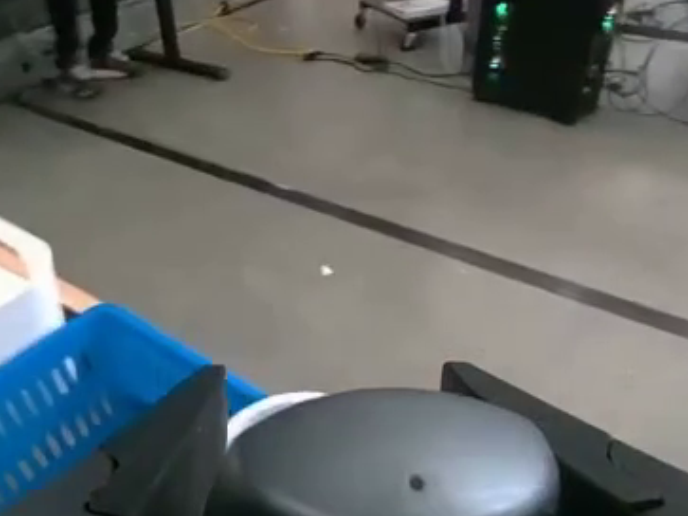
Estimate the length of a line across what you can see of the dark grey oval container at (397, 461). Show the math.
Real size ≈ 3.7 cm
Edge pixels: (209, 505), (558, 505)
Size in the image = 558 − 209 = 349 px
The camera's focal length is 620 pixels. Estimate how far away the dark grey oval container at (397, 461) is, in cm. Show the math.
Distance = focal length × real size ÷ size in the image = 620 × 3.7 ÷ 349 = 6.6 cm
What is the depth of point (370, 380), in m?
1.425
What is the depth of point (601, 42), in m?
2.227
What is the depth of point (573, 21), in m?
2.208
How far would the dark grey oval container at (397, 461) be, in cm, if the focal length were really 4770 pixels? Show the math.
Distance = focal length × real size ÷ size in the image = 4770 × 3.7 ÷ 349 = 50.6 cm
